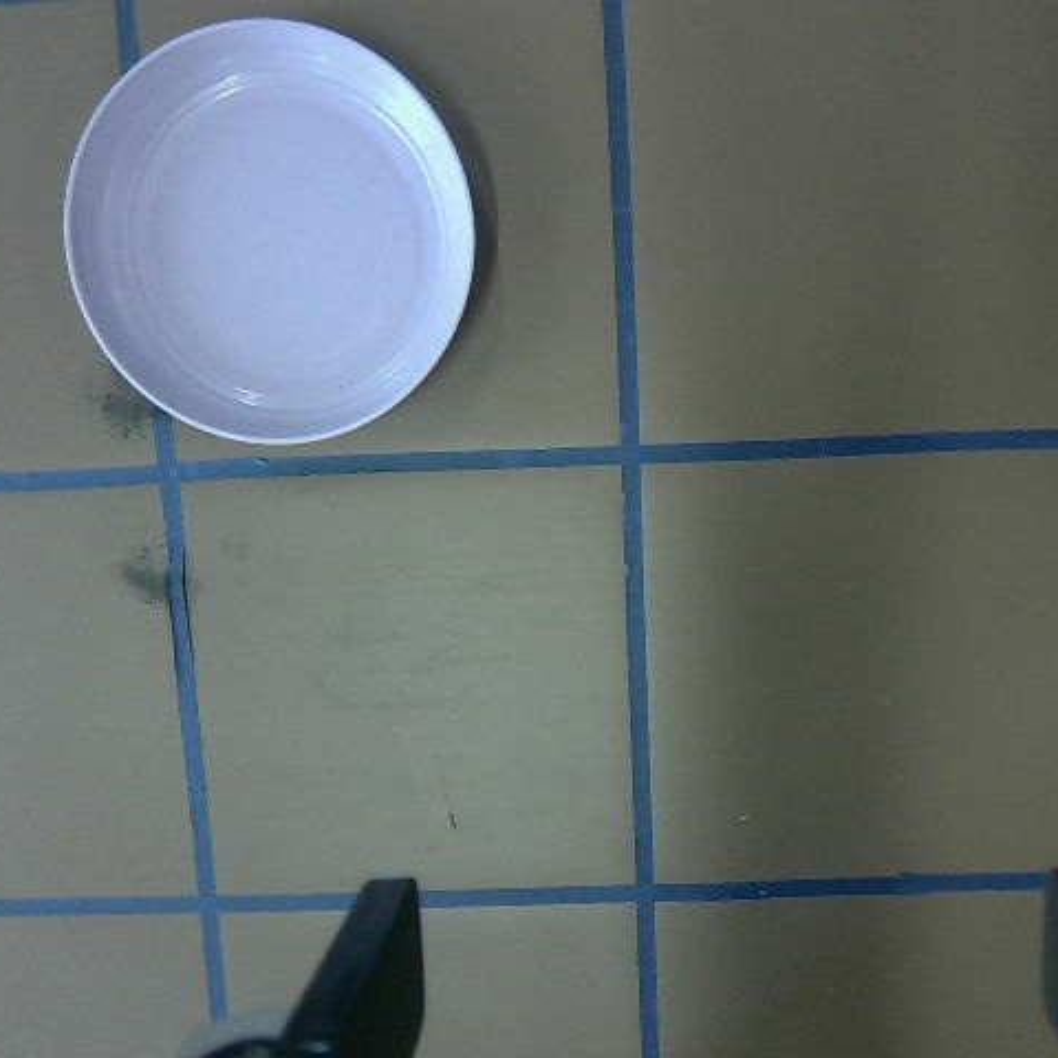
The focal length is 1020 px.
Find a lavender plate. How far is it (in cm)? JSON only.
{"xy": [270, 225], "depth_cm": 51.1}
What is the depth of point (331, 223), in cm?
51.0
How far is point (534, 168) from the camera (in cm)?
50.8
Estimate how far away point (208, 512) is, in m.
0.533
